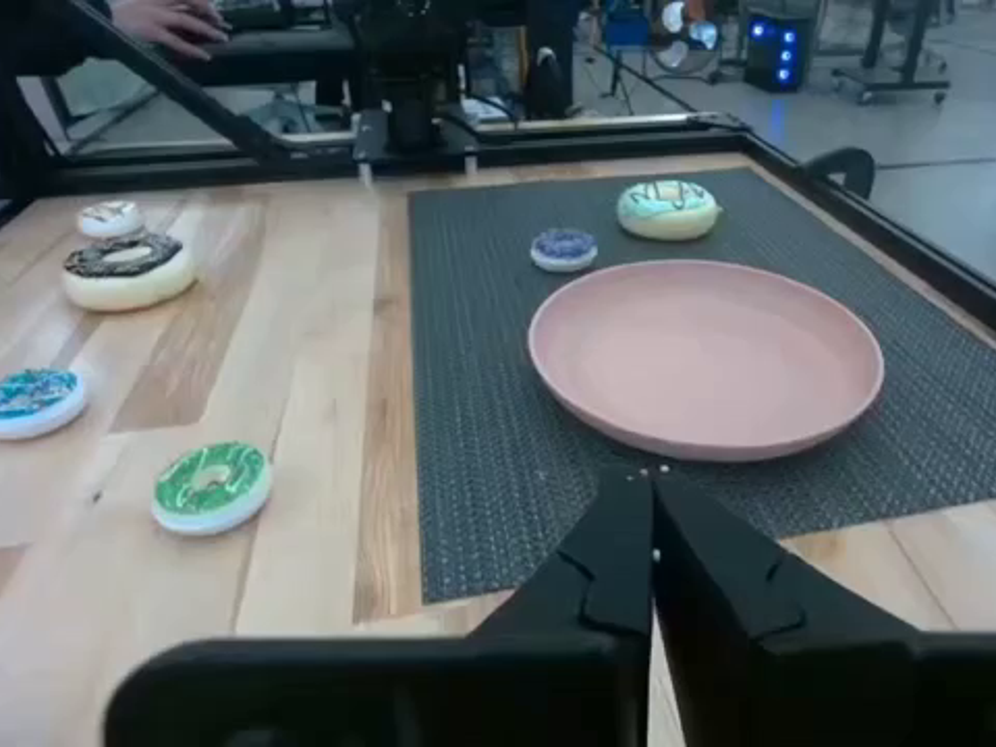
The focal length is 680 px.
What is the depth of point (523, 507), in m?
0.310
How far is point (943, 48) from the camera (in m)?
4.392
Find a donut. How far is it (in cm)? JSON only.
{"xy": [127, 272], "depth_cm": 45.3}
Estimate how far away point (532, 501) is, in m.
0.313
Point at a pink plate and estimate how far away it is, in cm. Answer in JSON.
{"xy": [702, 355], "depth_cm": 40.5}
